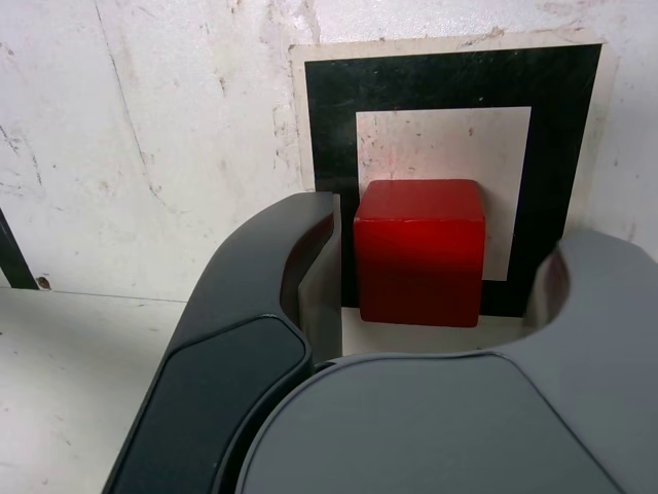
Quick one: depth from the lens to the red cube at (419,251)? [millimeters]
124

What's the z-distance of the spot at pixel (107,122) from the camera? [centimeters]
17.3

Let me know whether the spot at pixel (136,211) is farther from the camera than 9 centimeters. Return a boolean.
True

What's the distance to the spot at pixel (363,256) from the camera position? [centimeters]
12.9

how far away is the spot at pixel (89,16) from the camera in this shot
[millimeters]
154

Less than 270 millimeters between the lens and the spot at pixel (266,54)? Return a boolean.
True

